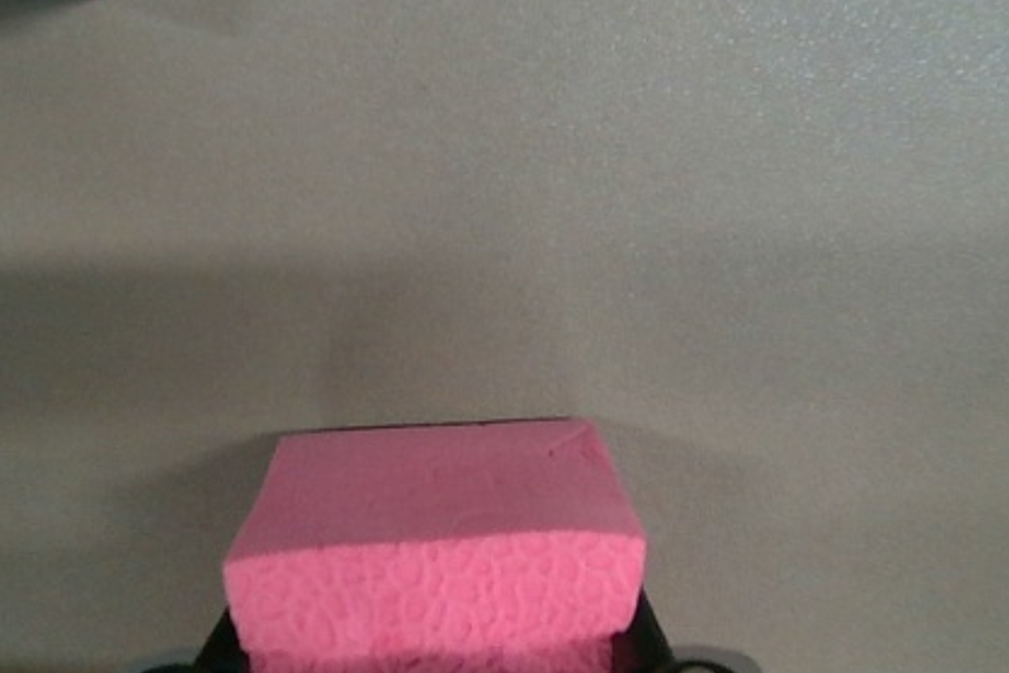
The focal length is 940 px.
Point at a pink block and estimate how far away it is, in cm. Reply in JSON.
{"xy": [434, 584], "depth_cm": 12.1}
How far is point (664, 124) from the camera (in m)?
0.182
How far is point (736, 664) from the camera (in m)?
0.189
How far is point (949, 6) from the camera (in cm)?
18.2
